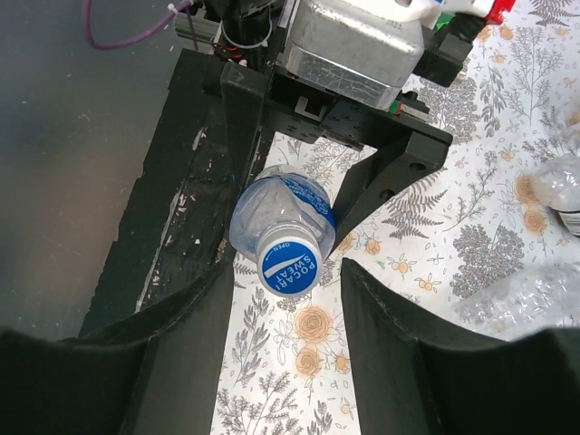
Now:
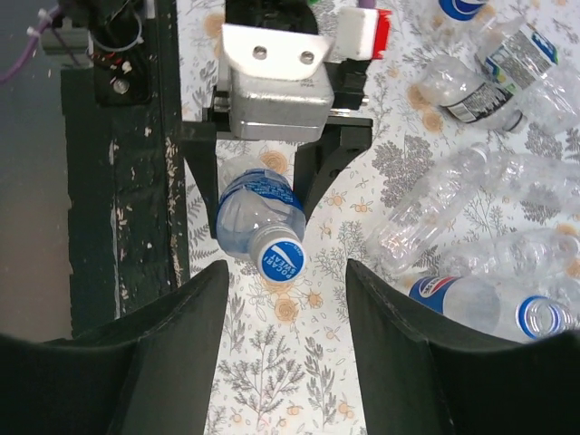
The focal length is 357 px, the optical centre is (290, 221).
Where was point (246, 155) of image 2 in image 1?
[326, 187]
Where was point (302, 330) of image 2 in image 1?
[317, 391]
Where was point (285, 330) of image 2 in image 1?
[300, 383]
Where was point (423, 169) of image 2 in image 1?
[508, 269]
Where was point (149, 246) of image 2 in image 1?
[197, 241]
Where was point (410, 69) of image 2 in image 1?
[528, 158]
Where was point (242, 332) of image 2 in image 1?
[255, 367]
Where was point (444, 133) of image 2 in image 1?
[544, 238]
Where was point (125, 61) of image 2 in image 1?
[243, 58]
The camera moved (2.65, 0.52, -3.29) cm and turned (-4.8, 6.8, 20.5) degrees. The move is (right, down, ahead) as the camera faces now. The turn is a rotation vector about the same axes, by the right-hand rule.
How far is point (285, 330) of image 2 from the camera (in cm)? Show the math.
In image 1: (300, 383)
Lens distortion: small
Without the rotation = (300, 383) rotated by (4.8, -6.8, -20.5) degrees = (308, 342)
Shift in x = 308 − 285 = 23 px
Pixels from centre = 308 − 290 = 18 px
Depth = (focal length × move right − pixels from centre × move ahead) ÷ shift = (357 × 2.65 − 18 × (-3.29)) ÷ 23 = (946.05 − (-59.22)) ÷ 23 = 1005.27 ÷ 23 = 43.7 cm
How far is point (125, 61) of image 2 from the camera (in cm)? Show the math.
In image 1: (243, 58)
Lens distortion: small
Without the rotation = (243, 58) rotated by (4.8, -6.8, -20.5) degrees = (132, 52)
Shift in y = 52 − 61 = -9 px, too small to triangulate
Estimated depth ≈ 46.5 cm
